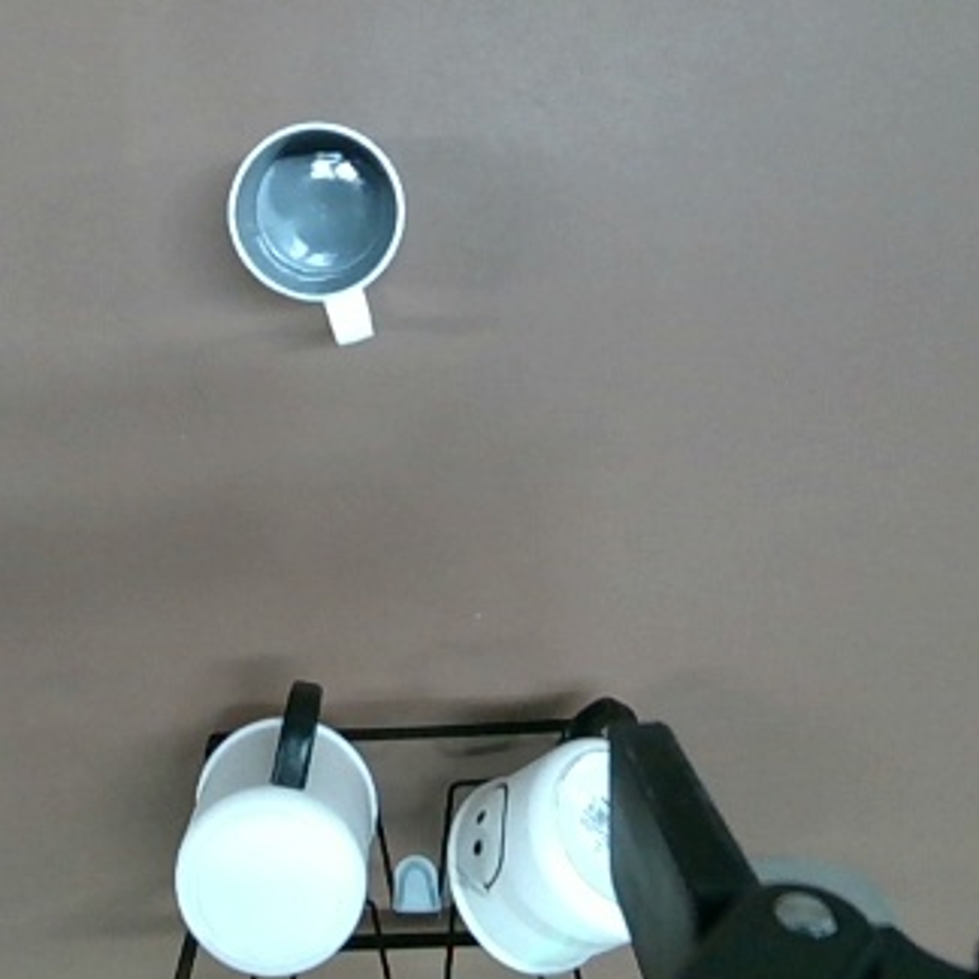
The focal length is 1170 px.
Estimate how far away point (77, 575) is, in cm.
66.8
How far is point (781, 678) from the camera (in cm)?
66.2
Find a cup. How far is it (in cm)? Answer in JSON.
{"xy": [318, 194], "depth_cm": 63.4}
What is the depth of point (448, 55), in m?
0.628
